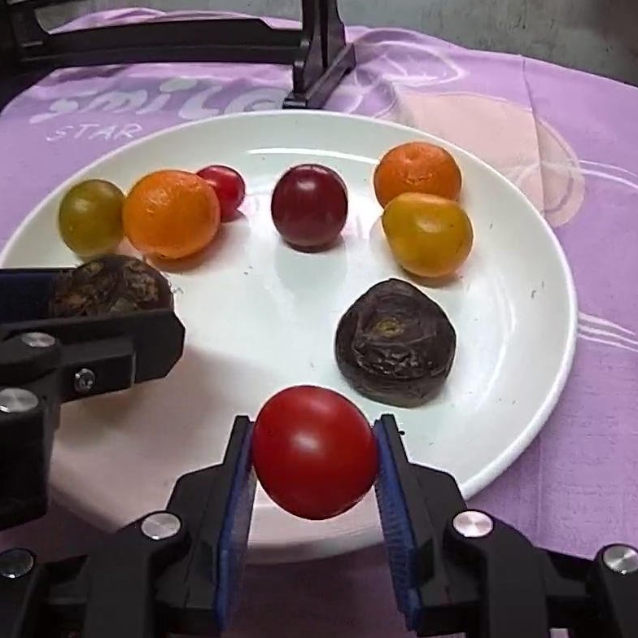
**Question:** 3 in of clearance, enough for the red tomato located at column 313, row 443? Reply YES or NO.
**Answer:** YES

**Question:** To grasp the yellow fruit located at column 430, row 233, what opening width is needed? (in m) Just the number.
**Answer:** 0.038

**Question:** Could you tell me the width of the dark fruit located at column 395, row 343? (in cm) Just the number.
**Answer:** 4.4

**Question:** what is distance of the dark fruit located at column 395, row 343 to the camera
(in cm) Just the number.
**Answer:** 17.3

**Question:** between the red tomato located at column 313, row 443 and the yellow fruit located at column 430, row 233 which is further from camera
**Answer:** yellow fruit

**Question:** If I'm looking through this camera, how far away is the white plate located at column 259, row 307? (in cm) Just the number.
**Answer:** 21.8

